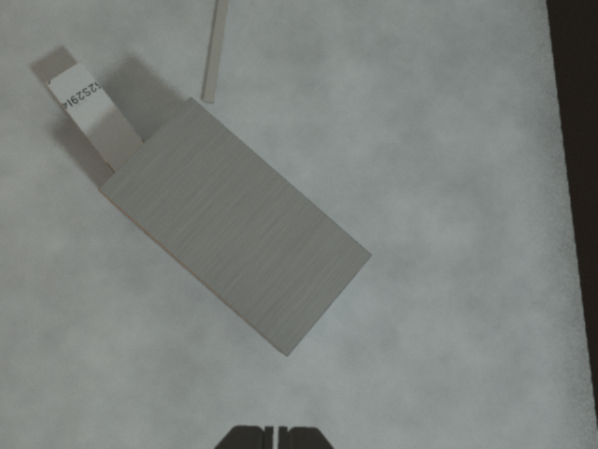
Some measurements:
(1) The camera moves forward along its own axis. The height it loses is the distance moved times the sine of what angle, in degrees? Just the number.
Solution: 78
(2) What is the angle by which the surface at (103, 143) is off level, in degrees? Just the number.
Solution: 0
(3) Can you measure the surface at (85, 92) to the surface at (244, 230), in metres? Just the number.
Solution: 0.172
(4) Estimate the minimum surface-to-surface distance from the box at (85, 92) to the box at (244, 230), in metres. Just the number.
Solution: 0.005
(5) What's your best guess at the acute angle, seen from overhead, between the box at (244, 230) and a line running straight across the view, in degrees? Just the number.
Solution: 41
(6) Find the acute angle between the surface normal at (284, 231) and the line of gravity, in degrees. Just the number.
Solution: 0
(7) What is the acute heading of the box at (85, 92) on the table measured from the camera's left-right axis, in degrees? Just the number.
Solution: 51
